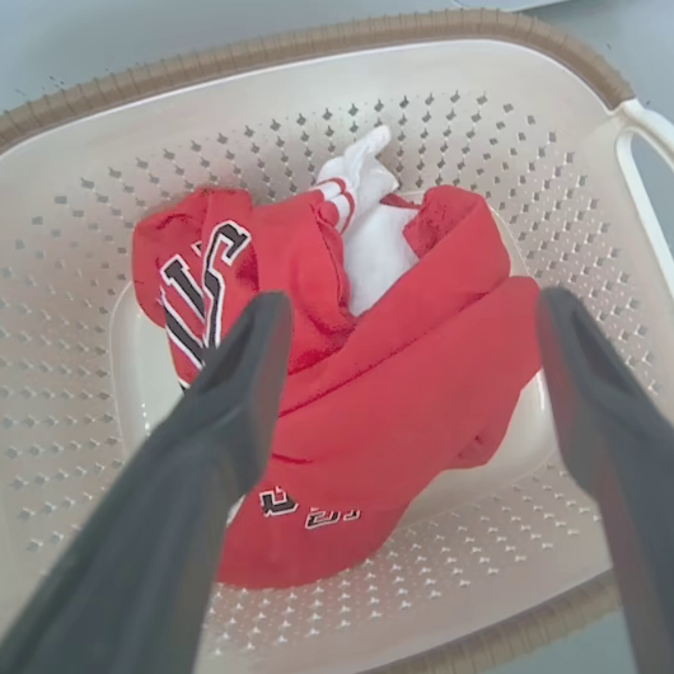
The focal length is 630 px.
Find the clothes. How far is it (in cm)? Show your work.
Location: (392, 388)
Edges: (297, 194), (406, 511)
Apparent span = sqrt((406 - 297)^2 + (511 - 194)^2) = 335 px
Real span ≈ 16.0 cm
Distance = focal length * real span / apparent span = 630 * 16.0 / 335 = 30.1 cm
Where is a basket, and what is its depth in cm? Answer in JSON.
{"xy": [37, 338], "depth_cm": 29.8}
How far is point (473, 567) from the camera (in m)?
0.28
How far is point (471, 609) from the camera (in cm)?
23.5
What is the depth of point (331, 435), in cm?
28.2
